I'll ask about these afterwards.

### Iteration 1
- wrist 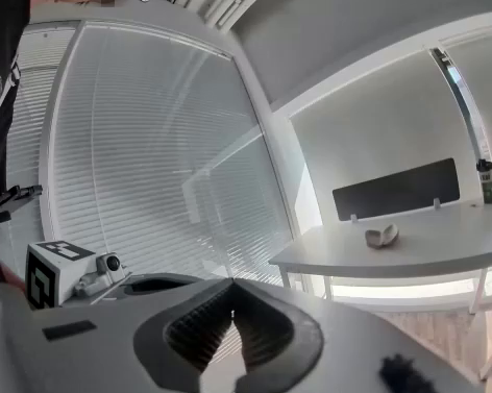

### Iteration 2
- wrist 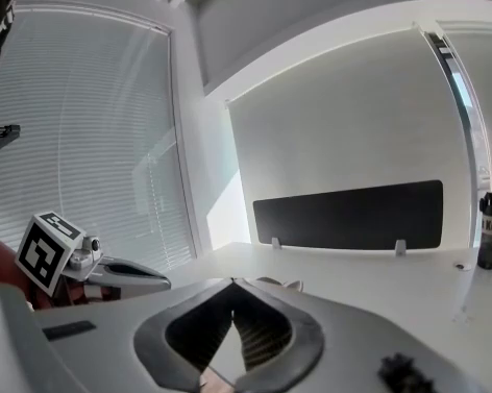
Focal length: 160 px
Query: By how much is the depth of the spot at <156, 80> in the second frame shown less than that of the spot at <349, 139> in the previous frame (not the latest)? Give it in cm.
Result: 30.6 cm
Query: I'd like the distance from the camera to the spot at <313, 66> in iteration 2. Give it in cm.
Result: around 67.9 cm
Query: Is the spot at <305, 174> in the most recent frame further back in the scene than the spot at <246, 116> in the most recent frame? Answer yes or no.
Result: no
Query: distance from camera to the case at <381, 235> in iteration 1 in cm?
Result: around 60.9 cm
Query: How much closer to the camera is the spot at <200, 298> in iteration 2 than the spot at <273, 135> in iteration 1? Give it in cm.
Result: 108.7 cm
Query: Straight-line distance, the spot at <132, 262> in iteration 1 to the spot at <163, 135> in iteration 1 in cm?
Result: around 56.8 cm
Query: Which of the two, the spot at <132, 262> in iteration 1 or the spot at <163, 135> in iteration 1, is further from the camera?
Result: the spot at <163, 135> in iteration 1
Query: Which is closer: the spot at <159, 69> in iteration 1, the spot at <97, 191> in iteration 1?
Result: the spot at <97, 191> in iteration 1
